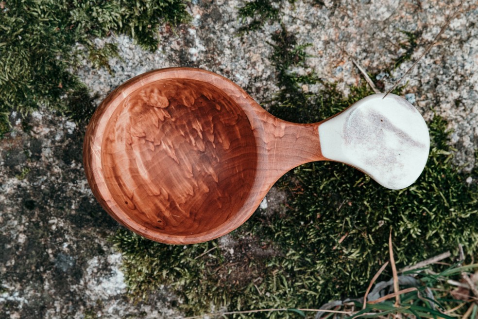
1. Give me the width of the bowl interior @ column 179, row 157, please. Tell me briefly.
Something like 8.0cm.
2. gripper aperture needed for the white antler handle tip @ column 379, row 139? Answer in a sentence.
It's about 4.0cm across.
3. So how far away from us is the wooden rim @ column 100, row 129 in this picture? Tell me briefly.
21.8cm from the camera.
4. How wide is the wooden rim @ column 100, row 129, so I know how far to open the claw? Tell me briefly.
About 8.3cm across.
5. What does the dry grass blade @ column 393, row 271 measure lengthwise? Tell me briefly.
Somewhere around 4.3cm.
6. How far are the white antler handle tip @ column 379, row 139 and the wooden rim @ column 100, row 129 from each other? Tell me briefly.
Straight line: 12.9cm.
